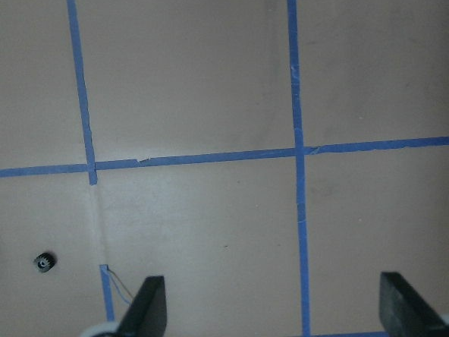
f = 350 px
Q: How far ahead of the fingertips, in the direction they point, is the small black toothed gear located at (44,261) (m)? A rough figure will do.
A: 0.26 m or so.
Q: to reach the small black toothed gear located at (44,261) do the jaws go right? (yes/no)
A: no
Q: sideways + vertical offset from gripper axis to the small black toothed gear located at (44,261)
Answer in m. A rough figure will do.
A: You'd move 0.26 m to the left and 0.10 m down.
